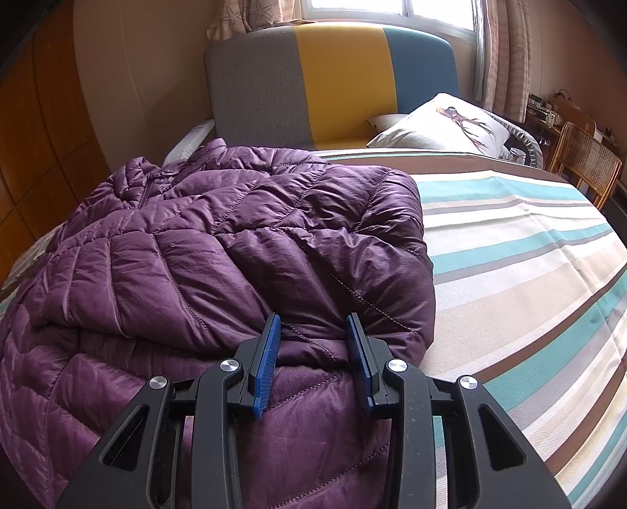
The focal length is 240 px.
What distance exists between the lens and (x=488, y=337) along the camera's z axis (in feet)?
0.395

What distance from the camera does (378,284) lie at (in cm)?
13.2

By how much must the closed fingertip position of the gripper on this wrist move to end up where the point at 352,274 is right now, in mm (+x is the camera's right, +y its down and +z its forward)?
(20, -29, 5)

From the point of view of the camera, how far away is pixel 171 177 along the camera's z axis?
0.252 m

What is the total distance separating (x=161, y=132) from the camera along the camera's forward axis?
1.033 m

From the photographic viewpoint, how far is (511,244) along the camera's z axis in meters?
0.171

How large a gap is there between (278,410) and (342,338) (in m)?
0.051

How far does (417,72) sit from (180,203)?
109.6 centimetres

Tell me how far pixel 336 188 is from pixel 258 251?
0.081 metres

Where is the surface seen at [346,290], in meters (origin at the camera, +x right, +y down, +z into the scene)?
(0.018, 0.016, 0.133)

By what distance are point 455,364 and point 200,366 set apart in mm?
143

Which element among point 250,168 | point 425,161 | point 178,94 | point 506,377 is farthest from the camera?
point 178,94

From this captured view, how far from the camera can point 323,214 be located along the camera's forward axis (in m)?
0.168

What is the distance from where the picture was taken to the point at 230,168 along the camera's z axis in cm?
24.3

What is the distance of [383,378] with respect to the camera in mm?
79

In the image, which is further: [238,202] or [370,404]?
[238,202]

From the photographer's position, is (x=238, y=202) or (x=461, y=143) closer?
(x=238, y=202)

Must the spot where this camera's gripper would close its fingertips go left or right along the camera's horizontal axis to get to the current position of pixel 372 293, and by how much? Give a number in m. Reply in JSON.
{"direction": "right", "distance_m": 0.031}

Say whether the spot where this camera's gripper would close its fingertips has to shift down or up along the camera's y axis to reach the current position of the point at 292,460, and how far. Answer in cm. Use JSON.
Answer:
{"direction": "down", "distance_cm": 5.1}

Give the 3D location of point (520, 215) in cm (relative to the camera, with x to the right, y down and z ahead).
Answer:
(23.4, -5.3, 19.7)

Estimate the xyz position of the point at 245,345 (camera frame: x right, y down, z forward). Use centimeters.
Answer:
(-3.0, 3.7, 9.9)

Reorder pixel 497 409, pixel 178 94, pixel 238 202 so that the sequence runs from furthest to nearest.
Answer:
pixel 178 94
pixel 238 202
pixel 497 409

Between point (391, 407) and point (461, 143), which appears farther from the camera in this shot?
point (461, 143)

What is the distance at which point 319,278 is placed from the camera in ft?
0.451

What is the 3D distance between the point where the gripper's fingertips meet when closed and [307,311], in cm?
1.1

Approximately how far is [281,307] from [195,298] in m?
0.051

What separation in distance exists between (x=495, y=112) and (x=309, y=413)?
164.0 cm
